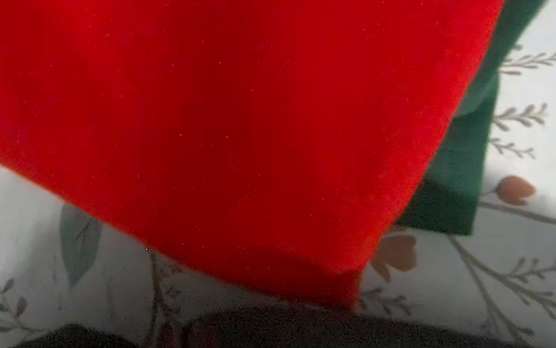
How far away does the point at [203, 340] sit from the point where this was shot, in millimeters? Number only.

93

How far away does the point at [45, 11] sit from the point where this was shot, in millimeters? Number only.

99

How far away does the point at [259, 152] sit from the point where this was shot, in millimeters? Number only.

110

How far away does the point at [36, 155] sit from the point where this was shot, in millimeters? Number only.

104

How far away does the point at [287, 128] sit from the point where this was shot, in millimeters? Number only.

110

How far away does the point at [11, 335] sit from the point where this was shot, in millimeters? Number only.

156

